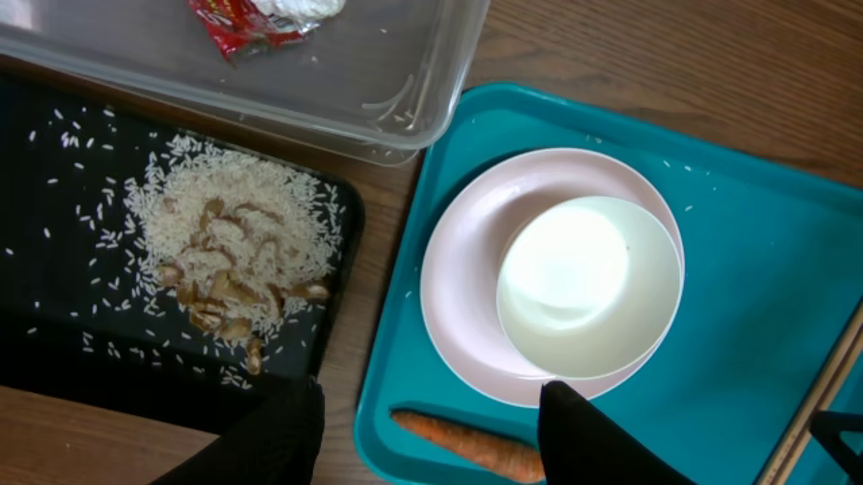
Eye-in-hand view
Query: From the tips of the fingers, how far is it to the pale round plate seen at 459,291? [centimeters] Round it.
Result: approximately 21 centimeters
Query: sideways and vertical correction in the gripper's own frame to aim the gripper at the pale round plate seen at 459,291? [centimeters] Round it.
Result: right 2 centimeters / down 9 centimeters
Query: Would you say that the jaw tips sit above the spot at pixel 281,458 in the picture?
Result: yes
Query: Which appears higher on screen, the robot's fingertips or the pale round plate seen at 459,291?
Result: the pale round plate seen at 459,291
